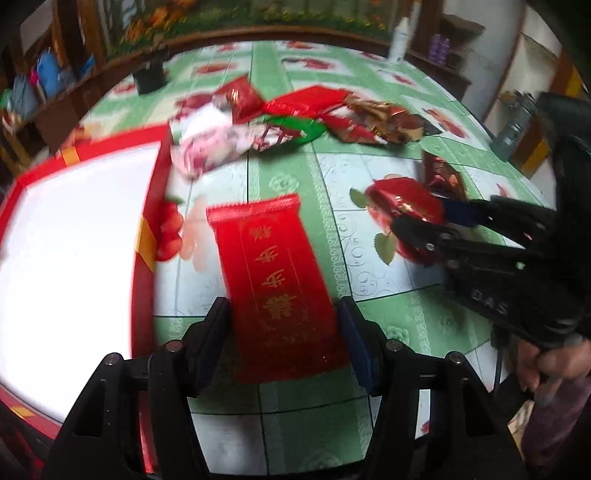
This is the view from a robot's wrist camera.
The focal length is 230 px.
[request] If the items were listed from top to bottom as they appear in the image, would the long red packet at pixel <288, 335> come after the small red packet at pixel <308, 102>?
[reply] yes
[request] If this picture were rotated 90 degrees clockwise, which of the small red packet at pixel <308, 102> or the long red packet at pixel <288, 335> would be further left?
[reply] the long red packet
